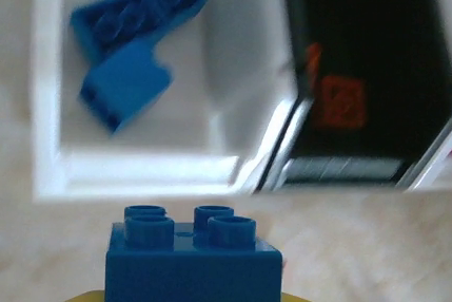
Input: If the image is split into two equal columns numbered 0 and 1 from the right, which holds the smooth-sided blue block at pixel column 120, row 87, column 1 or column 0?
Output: column 1
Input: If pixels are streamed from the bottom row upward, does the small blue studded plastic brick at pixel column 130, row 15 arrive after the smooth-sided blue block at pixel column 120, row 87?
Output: yes
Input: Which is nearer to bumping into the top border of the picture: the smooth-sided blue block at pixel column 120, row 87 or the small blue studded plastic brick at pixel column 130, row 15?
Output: the small blue studded plastic brick
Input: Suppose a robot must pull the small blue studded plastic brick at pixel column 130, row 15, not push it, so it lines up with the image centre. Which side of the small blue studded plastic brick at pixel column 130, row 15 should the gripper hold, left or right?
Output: right
